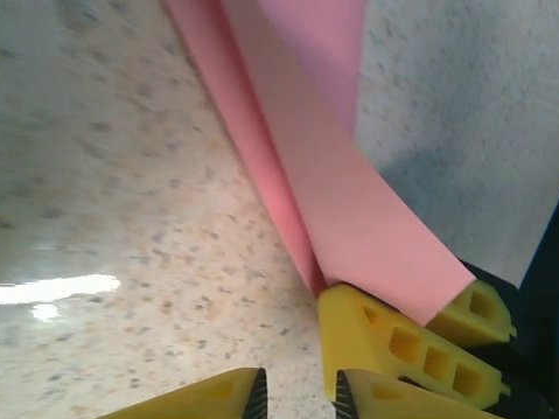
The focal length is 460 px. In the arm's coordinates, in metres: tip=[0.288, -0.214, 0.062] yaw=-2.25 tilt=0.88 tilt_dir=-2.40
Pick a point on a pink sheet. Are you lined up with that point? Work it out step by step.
Pink sheet: at (361, 250)
Where the gripper would land if it went straight down: (152, 280)
Error right in the image ≈ 0.057 m
Error up in the image ≈ -0.009 m (as if seen from straight overhead; perspective puts the point's pixel above the landing spot)
Image right, in the arm's axes = (cos(yaw), sin(yaw)) = (cos(-2.25), sin(-2.25)) = (-0.628, -0.778)
Image up, in the arm's axes = (-sin(yaw), cos(yaw)) = (0.778, -0.628)
Move = error right × image right + error up × image up = 0.057 × (-0.628, -0.778) + (-0.009) × (0.778, -0.628) = (-0.043, -0.039) m
New position = tip + move = (0.288, -0.214) + (-0.043, -0.039) = (0.245, -0.253) m
Distance to move = √((-0.043)² + (-0.039)²) = 0.058 m
Lined up (within 0.02 m)? 0.058 ≥ 0.02, so no
